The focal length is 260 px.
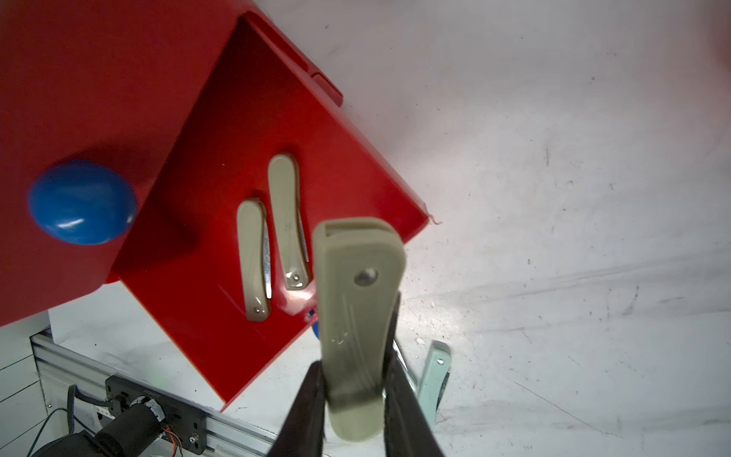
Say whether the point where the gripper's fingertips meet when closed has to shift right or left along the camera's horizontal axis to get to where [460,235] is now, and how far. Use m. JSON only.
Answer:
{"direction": "right", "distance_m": 0.099}

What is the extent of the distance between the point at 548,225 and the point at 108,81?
0.291 meters

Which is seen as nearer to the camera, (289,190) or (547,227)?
(289,190)

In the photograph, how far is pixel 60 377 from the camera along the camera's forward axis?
472mm

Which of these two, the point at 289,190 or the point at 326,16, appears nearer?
the point at 289,190

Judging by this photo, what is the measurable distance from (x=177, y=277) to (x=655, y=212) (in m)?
0.386

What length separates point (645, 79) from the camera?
0.191 meters

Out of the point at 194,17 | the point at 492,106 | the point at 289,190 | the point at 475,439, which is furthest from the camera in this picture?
the point at 475,439

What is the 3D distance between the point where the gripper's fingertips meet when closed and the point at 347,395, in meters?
0.012

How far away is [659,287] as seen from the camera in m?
0.210

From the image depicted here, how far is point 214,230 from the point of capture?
221 millimetres

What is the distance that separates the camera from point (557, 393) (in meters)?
0.245

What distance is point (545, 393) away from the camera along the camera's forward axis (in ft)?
0.813

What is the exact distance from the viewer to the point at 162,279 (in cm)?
19.9

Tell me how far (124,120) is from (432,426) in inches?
5.71

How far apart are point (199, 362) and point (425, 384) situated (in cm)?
21.6

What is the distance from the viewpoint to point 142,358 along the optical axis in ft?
1.321

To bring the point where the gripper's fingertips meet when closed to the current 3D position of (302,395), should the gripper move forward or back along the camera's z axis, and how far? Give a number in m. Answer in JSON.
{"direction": "back", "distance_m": 0.019}

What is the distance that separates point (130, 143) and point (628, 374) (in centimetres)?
38.8

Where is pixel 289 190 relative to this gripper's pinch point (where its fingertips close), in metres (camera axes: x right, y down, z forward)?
(-0.050, -0.076, 0.093)

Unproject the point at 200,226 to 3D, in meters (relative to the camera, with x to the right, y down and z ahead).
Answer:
(-0.136, -0.002, 0.224)

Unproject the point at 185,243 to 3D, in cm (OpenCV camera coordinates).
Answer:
(-15.3, 1.3, 23.0)

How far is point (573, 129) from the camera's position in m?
0.208

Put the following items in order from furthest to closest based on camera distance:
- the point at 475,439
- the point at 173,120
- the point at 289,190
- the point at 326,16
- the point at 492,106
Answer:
the point at 475,439 > the point at 326,16 > the point at 492,106 > the point at 289,190 > the point at 173,120

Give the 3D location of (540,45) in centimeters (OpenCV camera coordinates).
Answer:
(14.7, -13.6, 20.4)

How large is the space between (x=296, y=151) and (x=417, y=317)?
19.5 centimetres

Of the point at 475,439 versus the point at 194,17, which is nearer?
the point at 194,17
